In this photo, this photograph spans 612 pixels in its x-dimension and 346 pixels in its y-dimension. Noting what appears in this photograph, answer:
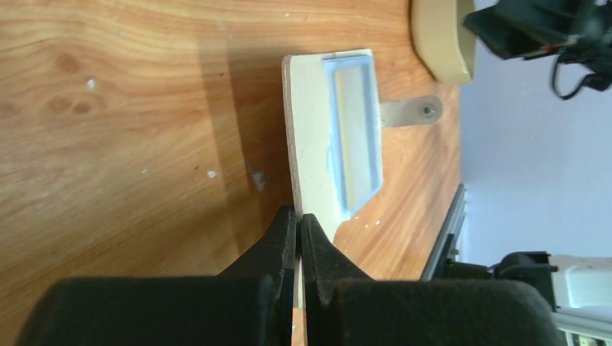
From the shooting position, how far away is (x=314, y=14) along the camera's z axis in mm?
193

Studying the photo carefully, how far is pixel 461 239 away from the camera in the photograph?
78.4 centimetres

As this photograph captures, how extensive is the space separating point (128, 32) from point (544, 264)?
55.1 centimetres

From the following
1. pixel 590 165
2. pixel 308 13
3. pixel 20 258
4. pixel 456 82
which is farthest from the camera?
pixel 590 165

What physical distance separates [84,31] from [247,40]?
67 millimetres

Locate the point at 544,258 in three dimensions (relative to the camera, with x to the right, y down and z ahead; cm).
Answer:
(33.2, 12.0, 49.5)

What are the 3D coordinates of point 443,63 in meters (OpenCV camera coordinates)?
(0.151, -0.120, 0.392)

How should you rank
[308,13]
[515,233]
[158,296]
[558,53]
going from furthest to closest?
1. [515,233]
2. [558,53]
3. [308,13]
4. [158,296]

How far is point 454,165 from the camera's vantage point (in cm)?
65.5

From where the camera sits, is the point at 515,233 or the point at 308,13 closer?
the point at 308,13

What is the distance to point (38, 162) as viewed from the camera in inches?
3.30

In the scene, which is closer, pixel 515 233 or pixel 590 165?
pixel 590 165

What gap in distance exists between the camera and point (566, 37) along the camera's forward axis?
1.163ft

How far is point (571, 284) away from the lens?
1.487 ft

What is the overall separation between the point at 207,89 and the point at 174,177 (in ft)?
0.114

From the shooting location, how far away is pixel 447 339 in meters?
0.032

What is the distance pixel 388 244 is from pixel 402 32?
201 mm

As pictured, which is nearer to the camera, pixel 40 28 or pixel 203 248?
pixel 40 28

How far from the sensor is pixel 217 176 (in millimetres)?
136

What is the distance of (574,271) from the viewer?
45.3 centimetres

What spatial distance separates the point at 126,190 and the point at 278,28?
10.3 cm

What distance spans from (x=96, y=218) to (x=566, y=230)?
34.34 inches

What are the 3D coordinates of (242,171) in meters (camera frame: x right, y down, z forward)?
(-0.026, -0.001, 0.149)
